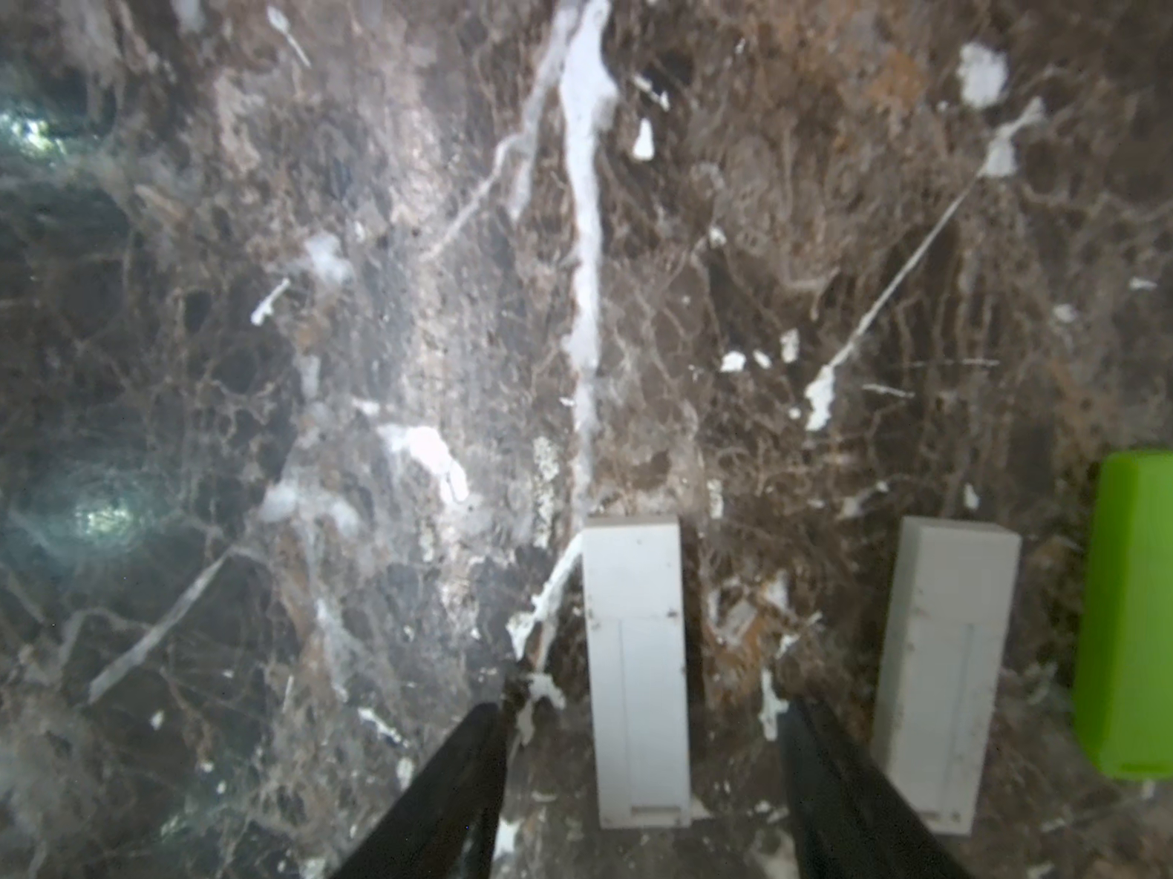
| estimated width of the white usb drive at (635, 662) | 1.9 cm |
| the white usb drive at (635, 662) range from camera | 9.4 cm |
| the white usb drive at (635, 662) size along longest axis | 6.1 cm |
